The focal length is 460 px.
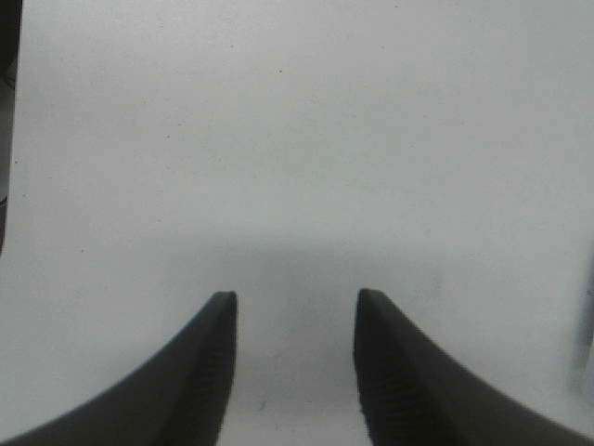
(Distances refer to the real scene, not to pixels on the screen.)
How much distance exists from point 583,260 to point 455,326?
0.276ft

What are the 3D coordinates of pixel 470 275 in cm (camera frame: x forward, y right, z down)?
(26.5, 9.8, 3.9)

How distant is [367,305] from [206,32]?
0.560ft

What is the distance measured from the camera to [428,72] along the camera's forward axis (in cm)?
24.4

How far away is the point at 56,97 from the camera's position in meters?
0.223

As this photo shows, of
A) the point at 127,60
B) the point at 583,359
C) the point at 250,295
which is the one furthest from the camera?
the point at 583,359

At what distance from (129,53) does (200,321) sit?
17.0 cm

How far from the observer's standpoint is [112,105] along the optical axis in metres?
0.226

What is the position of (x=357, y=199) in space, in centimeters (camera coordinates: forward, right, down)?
(25.0, 3.3, -0.4)

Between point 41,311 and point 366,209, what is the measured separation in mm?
175

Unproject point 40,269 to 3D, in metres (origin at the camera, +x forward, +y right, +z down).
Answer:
(0.234, -0.128, 0.032)

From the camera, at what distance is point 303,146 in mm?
242

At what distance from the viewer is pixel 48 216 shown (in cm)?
23.1

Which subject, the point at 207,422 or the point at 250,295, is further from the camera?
the point at 250,295

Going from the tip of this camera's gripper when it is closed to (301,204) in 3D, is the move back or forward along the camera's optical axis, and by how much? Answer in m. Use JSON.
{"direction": "forward", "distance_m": 0.126}

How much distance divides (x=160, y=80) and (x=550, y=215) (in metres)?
0.224

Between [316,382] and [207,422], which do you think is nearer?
[207,422]

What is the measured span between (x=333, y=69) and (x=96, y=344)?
18.8cm

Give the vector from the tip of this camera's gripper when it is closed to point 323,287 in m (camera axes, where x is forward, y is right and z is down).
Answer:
(0.134, 0.014, 0.013)

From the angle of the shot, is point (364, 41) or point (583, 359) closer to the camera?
point (364, 41)

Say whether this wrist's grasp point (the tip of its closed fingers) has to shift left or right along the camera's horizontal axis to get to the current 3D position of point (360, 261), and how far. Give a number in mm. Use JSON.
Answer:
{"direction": "right", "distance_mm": 35}

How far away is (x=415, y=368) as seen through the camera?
0.081 m

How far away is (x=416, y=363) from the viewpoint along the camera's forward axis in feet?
0.270

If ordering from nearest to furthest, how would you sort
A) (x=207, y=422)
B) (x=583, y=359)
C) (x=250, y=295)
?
(x=207, y=422), (x=250, y=295), (x=583, y=359)

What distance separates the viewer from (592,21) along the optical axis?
251 millimetres

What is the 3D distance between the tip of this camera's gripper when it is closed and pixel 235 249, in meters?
0.129

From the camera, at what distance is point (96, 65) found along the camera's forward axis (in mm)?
223
